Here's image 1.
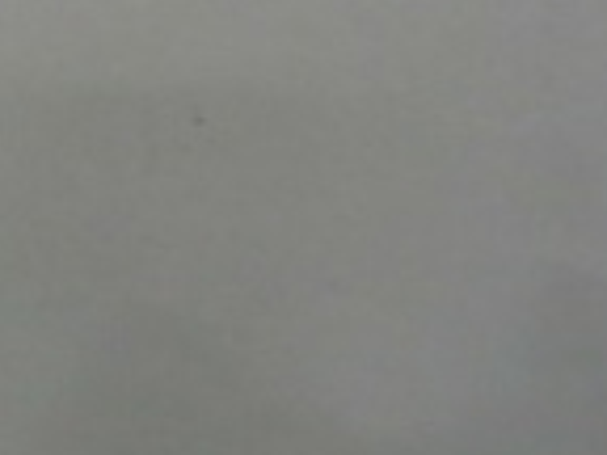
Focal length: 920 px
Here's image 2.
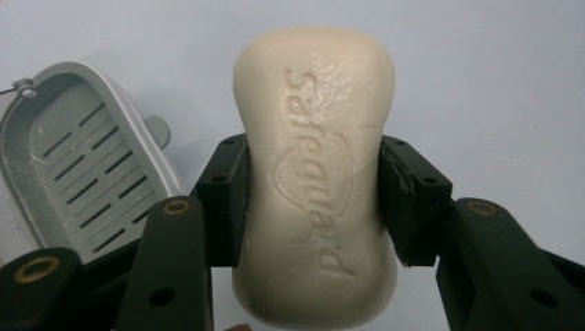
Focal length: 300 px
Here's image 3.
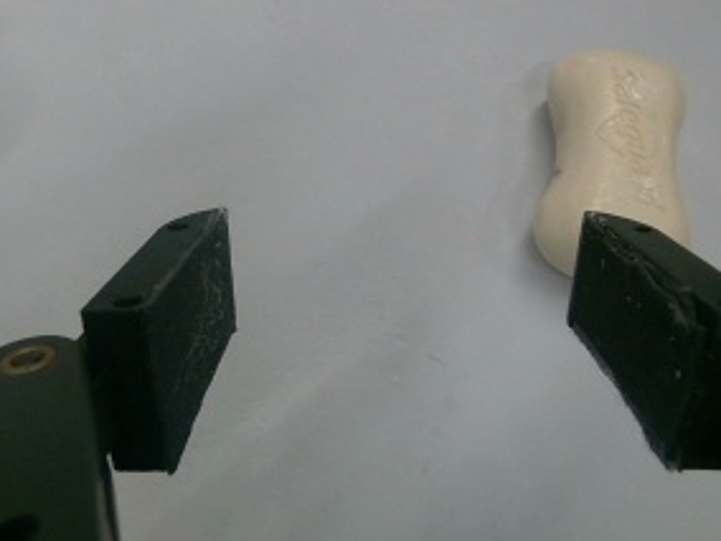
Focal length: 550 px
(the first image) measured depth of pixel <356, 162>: 15.7 cm
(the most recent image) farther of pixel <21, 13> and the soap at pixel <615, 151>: Pixel <21, 13>
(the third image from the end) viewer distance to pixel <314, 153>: 15.7 cm
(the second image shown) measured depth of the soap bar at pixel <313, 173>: 7.6 cm
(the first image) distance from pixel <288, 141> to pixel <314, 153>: 0.5 cm
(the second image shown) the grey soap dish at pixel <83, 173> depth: 16.9 cm
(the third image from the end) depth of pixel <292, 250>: 14.6 cm
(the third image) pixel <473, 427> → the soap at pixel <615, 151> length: 10.1 cm
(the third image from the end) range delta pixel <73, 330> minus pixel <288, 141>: -2.3 cm
